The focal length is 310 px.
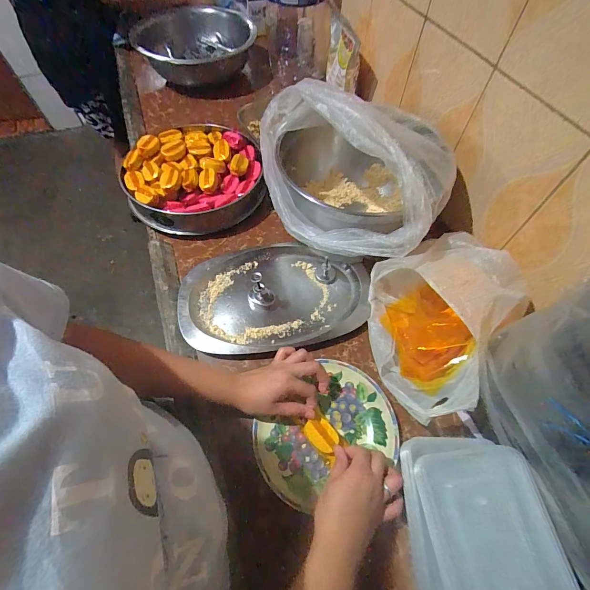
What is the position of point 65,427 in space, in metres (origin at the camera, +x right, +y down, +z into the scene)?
(-0.132, 0.076, 0.181)

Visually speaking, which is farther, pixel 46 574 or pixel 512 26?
pixel 512 26

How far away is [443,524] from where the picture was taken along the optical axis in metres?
0.348

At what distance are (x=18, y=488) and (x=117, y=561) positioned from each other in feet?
0.218

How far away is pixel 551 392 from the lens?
0.318 metres

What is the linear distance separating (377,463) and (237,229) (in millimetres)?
510

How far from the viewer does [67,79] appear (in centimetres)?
114.9

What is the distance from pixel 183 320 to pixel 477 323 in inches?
17.94

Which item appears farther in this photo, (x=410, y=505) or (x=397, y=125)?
(x=397, y=125)

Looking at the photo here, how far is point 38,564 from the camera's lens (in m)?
0.148

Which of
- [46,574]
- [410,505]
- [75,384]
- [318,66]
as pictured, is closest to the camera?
[46,574]

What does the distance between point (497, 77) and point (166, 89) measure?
3.007ft

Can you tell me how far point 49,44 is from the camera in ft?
3.550

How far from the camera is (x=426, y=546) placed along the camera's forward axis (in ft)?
1.145

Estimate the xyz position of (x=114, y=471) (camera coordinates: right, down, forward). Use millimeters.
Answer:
(-113, 110, 196)

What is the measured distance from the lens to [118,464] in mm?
202

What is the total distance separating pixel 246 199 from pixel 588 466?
2.147 ft

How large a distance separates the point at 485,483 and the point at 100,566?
14.61 inches

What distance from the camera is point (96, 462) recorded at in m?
0.188

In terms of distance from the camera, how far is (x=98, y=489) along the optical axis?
0.181 m

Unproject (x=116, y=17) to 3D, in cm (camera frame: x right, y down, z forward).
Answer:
(-57.3, -89.0, 101.0)

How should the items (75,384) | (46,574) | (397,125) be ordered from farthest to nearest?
(397,125)
(75,384)
(46,574)

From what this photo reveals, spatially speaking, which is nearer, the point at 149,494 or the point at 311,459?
the point at 149,494
